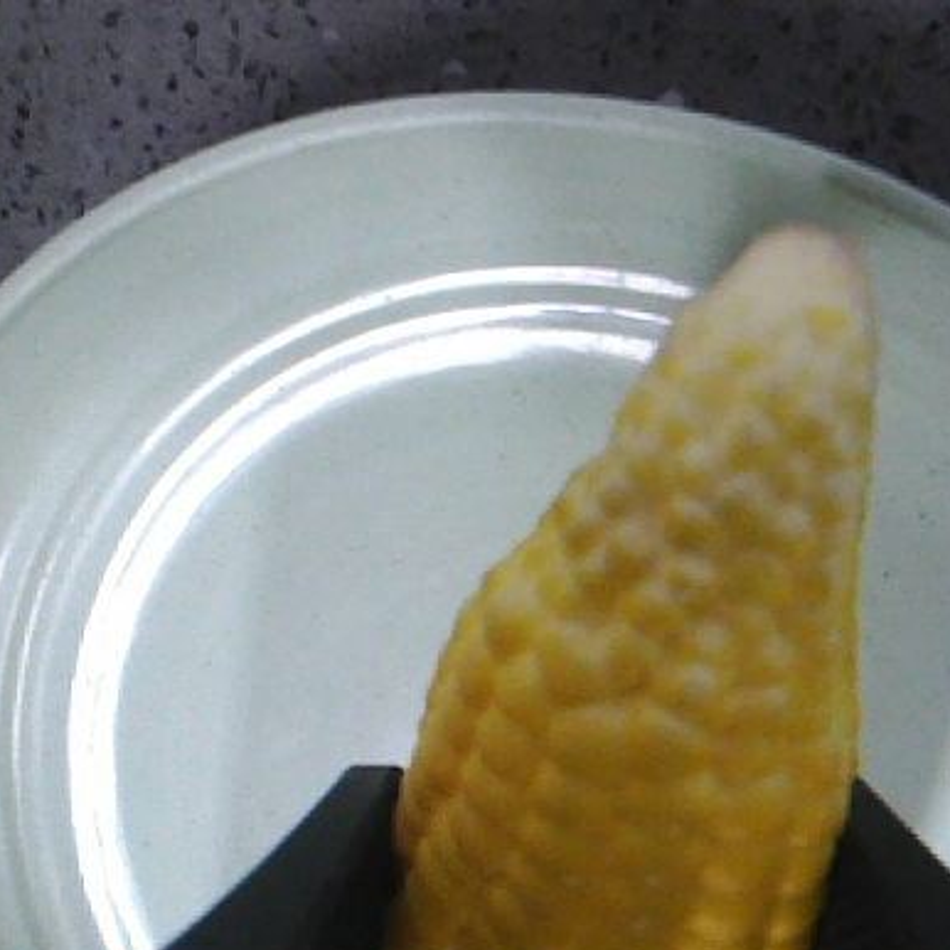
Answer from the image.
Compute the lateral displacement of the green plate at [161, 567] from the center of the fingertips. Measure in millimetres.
Left by 62 millimetres.
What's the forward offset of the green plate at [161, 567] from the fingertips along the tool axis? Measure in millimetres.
59 millimetres.
